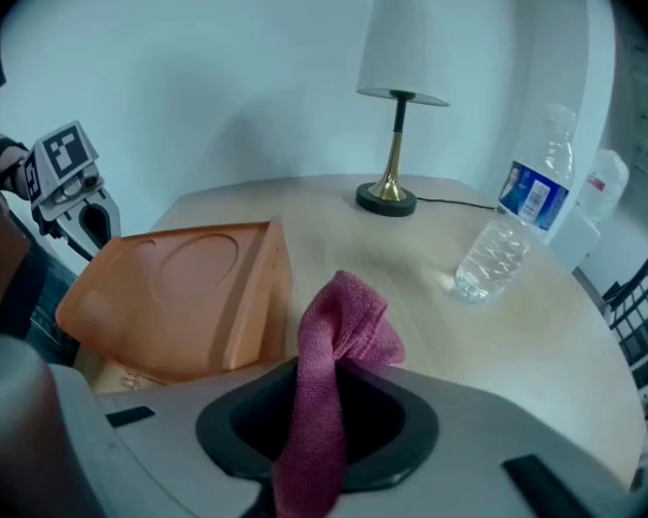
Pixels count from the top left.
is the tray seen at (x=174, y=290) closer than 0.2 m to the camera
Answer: Yes
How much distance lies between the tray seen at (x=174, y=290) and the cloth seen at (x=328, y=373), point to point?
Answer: ~0.124 m
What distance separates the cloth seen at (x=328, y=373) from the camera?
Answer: ~0.083 m
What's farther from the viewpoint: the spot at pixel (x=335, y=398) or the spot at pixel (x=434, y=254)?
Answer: The spot at pixel (x=434, y=254)
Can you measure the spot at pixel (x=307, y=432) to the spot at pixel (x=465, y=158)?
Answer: ~0.863 m
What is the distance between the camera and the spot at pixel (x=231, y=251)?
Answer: ~0.140 m
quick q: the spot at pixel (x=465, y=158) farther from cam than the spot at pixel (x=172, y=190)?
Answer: Yes
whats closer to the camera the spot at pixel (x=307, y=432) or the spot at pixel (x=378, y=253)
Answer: The spot at pixel (x=307, y=432)
